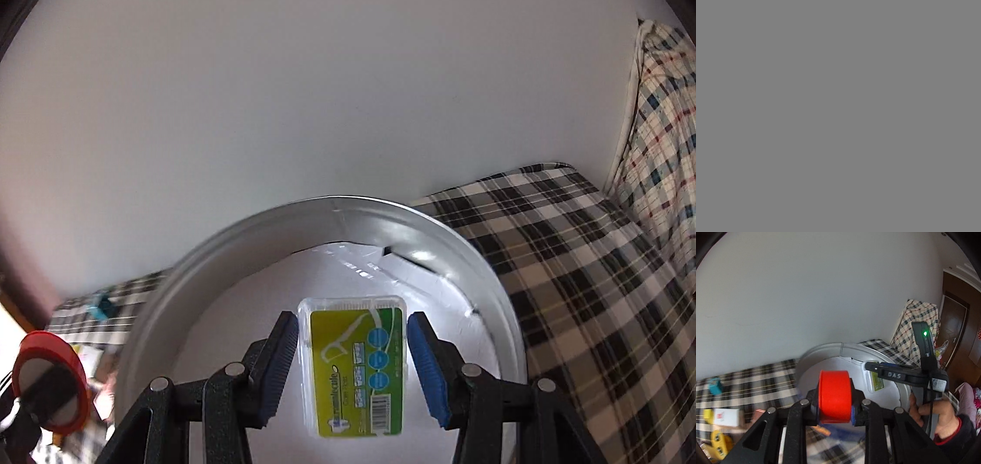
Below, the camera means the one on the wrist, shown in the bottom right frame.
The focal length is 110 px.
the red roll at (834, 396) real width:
2.6 centimetres
